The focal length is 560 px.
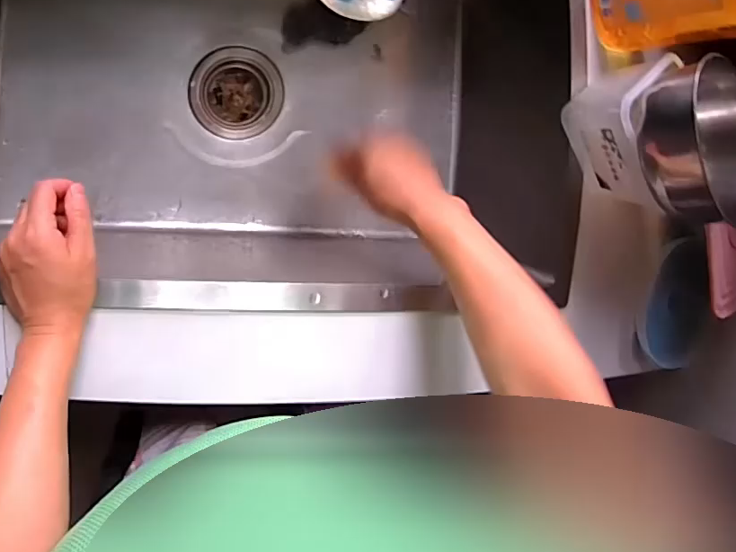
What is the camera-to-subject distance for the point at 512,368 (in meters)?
0.37

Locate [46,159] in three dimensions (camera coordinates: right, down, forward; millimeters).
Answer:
(-355, -132, 535)

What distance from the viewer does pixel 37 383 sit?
12.95 inches

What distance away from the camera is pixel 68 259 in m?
0.35

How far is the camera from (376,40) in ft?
2.14

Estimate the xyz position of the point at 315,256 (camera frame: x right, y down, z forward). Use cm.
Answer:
(-5.7, -2.1, 60.3)

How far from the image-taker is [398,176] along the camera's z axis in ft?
1.54

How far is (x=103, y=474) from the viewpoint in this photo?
48.4 cm

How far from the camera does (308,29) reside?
61.7 cm

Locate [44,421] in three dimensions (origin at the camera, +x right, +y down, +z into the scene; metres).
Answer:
(-0.218, 0.105, 0.326)

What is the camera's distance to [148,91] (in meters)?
0.57

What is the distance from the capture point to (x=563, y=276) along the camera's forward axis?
55.9 centimetres
